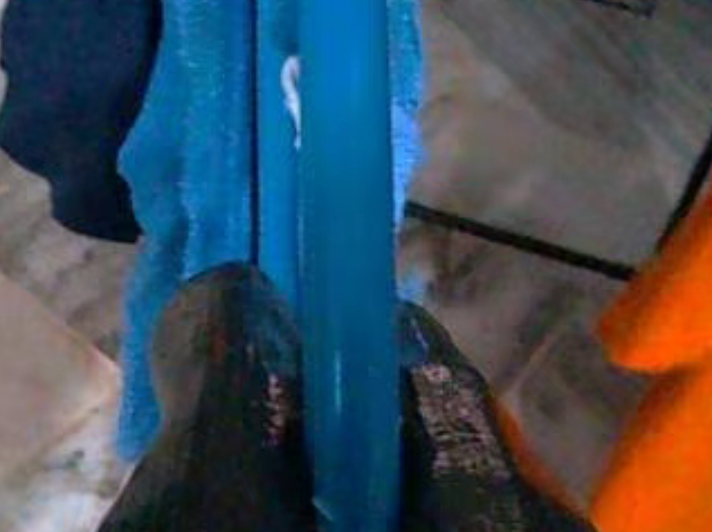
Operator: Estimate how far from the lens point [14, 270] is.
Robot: 100.5 centimeters
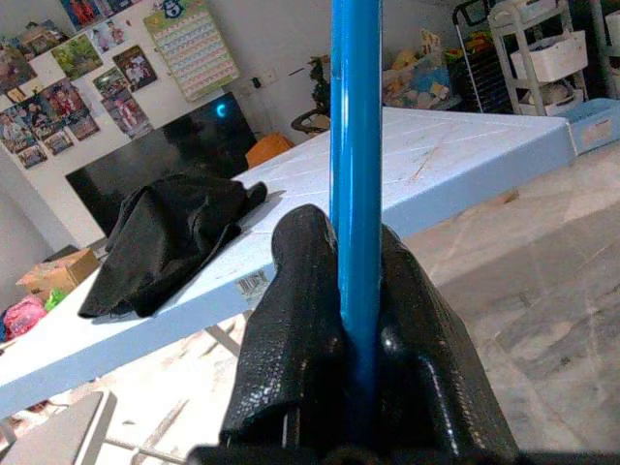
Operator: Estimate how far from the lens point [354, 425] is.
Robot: 6.1 centimeters
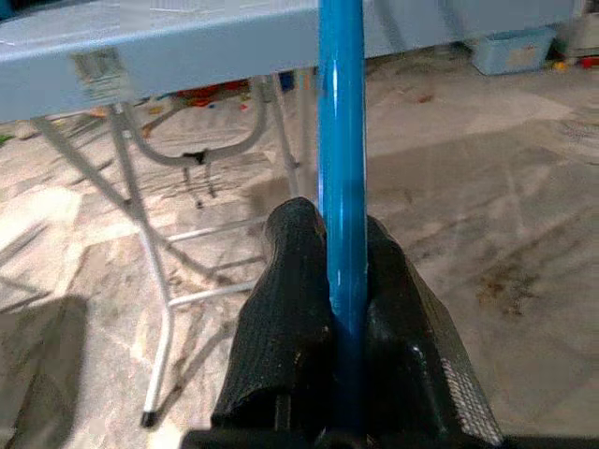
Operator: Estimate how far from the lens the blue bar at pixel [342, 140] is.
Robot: 6.7 centimeters
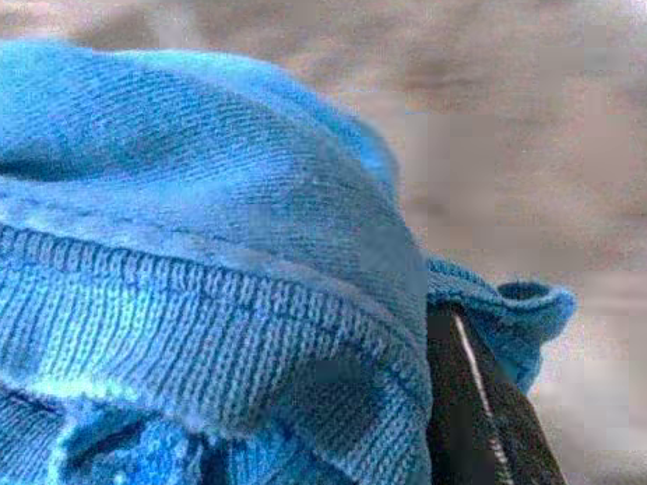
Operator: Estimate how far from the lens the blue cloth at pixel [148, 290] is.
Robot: 5.8 centimeters
